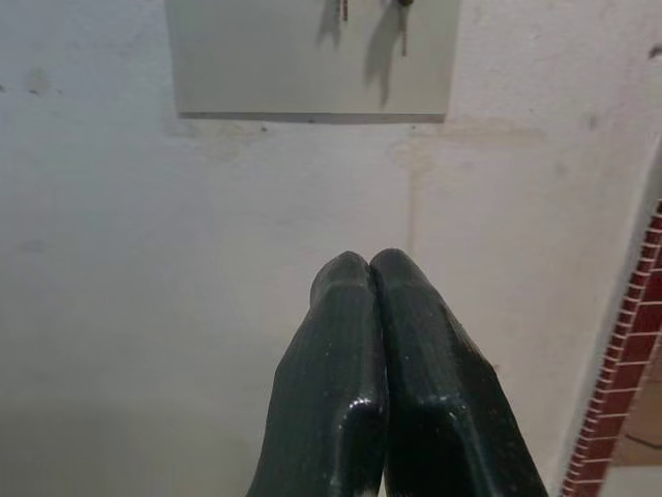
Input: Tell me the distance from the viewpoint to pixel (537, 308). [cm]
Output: 60.1 cm
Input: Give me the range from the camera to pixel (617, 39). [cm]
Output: 46.6 cm
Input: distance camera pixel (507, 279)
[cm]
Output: 57.8 cm
